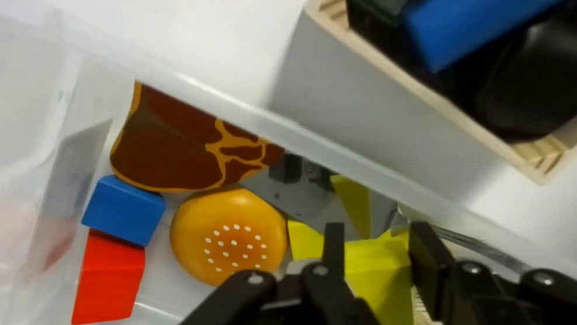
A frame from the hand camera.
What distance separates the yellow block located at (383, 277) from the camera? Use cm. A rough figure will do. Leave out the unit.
16
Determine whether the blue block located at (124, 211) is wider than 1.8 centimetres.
Yep.
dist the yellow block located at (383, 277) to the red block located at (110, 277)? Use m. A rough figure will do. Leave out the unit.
0.15
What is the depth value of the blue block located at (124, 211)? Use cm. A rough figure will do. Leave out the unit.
23
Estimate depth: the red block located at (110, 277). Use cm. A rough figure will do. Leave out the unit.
23
